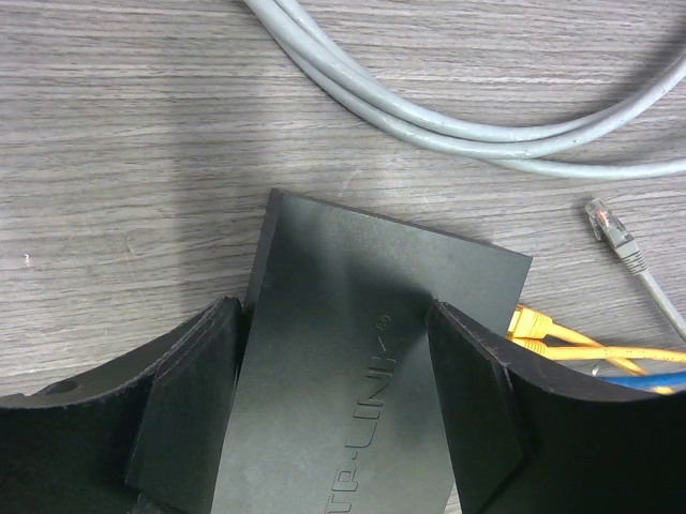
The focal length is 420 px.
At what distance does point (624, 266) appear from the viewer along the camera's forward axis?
0.685 feet

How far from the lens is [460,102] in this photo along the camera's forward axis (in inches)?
6.39

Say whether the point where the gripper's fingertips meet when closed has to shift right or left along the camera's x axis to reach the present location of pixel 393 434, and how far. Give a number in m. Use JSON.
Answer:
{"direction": "right", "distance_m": 0.022}

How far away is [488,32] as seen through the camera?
0.159m

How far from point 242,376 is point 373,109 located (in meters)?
0.101

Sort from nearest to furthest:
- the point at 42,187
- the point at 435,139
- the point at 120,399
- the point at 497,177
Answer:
the point at 120,399, the point at 42,187, the point at 435,139, the point at 497,177

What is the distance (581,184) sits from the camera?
0.189 meters

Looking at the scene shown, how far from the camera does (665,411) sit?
0.144 feet

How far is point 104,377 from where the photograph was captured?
3.13 inches

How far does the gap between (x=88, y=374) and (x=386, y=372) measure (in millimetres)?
98

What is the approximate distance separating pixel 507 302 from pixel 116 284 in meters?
0.142

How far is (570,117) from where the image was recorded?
17.9cm

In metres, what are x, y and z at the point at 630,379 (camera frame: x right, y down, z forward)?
(0.153, 0.064, 0.222)

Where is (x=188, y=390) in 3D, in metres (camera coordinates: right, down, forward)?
(-0.036, 0.030, 0.096)

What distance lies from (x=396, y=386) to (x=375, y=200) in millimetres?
70

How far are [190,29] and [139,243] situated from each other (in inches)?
2.77

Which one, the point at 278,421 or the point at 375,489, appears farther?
the point at 375,489

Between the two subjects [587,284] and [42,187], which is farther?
[587,284]

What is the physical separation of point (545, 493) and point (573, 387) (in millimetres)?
18

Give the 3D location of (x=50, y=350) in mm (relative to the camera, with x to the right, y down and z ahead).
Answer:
(-99, 31, 140)

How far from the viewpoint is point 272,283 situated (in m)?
0.132

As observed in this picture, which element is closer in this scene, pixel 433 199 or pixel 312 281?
pixel 312 281

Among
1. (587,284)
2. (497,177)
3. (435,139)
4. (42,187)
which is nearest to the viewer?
(42,187)

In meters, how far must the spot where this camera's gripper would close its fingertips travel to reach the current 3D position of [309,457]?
0.054

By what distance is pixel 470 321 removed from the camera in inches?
4.66

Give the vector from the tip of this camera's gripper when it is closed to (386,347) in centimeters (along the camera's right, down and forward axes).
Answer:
(1.8, 1.3, 0.1)

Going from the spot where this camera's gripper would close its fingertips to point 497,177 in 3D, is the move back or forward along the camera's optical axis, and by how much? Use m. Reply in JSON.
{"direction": "forward", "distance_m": 0.026}
